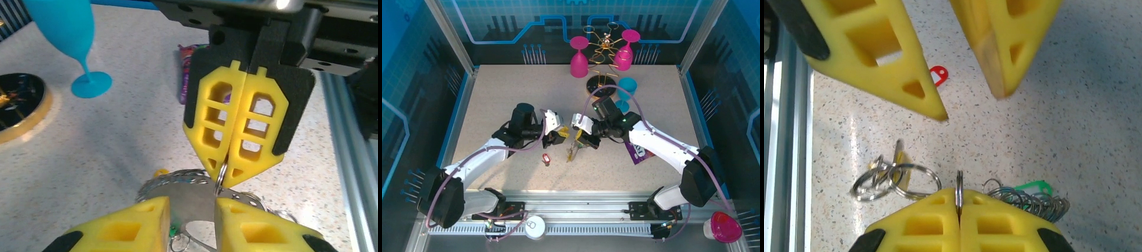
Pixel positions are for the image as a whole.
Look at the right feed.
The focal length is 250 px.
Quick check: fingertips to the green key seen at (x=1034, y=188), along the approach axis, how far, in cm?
11.5 centimeters
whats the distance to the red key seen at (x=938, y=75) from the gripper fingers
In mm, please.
208 millimeters
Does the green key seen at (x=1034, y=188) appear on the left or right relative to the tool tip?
Right
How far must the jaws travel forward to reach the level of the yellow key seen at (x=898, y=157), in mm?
140 millimeters
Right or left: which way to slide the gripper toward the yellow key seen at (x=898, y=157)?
Left
